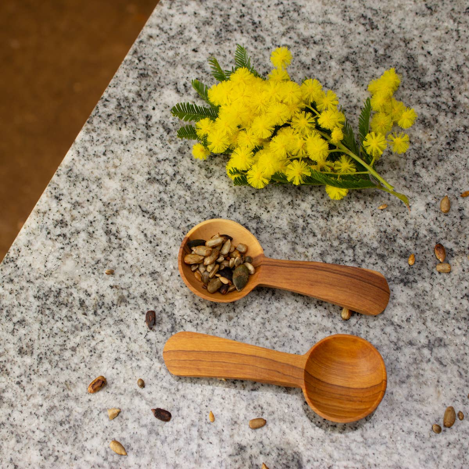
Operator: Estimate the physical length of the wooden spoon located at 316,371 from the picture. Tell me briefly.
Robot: Somewhere around 103 millimeters.
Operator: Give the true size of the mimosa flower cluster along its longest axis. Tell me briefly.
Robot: Maybe 110 millimeters.
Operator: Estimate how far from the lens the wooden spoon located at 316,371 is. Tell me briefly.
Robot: Maybe 311 millimeters.
